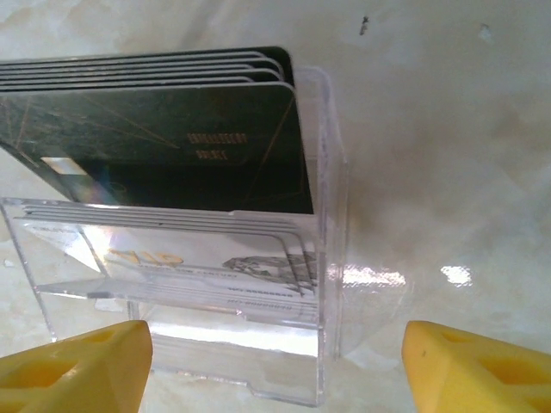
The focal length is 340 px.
Input: Compared to the card holder near (331, 172), does the credit cards near (172, 146) lie to the left or the right in this wrist-camera image?
Output: Left
Input: Would carrying the card holder near (331, 172) to the credit cards near (172, 146) move it farther from the camera or closer to the camera?
Output: Closer
